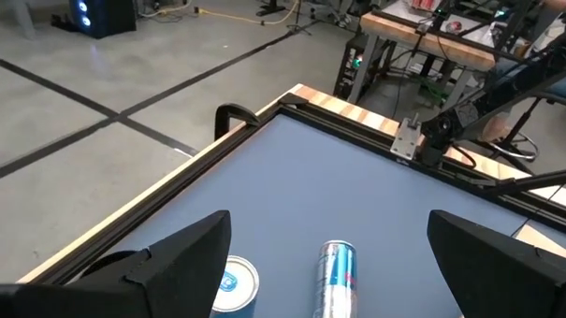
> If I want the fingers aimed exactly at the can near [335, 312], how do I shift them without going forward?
2.7 centimetres right and 21.2 centimetres down, then it's aligned.
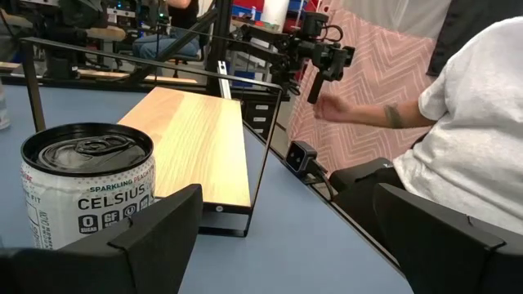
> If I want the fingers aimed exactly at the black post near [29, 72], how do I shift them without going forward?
19.8 centimetres left and 4.2 centimetres up, then it's aligned.
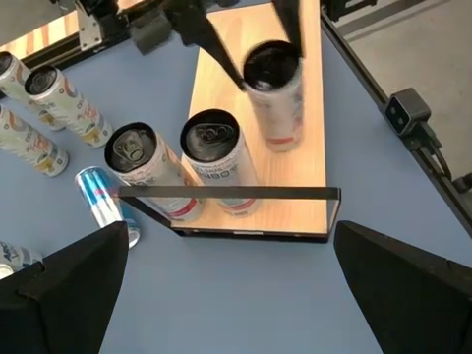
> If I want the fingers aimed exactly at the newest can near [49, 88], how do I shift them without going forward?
22.3 centimetres left and 2.5 centimetres up, then it's aligned.
